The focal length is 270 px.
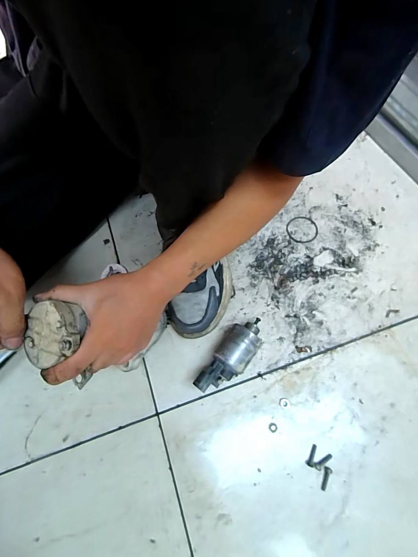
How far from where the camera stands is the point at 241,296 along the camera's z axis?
0.477m

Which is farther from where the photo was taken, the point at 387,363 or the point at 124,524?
the point at 387,363

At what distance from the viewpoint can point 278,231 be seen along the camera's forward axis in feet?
1.719

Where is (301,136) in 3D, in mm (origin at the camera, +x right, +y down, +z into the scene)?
(73, -113, 218)

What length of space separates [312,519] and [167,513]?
0.192 metres

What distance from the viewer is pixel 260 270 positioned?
496 millimetres

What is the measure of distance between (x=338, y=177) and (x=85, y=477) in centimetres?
67.5

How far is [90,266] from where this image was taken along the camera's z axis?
500 mm

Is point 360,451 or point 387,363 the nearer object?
point 360,451

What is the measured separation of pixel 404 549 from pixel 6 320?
0.551 meters

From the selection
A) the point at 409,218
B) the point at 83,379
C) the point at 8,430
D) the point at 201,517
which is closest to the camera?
the point at 83,379

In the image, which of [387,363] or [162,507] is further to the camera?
[387,363]

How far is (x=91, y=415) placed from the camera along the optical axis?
0.409m

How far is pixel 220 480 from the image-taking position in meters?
0.379

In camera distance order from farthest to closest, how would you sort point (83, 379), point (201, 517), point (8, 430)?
point (8, 430), point (201, 517), point (83, 379)

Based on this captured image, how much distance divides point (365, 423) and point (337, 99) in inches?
16.80

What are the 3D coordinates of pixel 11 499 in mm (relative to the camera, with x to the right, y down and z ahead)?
(-267, 299, 371)

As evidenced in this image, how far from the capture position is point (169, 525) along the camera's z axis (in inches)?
14.28

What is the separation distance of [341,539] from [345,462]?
88 mm

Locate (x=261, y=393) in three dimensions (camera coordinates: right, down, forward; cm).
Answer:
(8.1, 17.6, 42.1)

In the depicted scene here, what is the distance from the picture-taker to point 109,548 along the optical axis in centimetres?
36.0

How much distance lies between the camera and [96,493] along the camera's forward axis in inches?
14.98

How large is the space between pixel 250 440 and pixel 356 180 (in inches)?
20.64
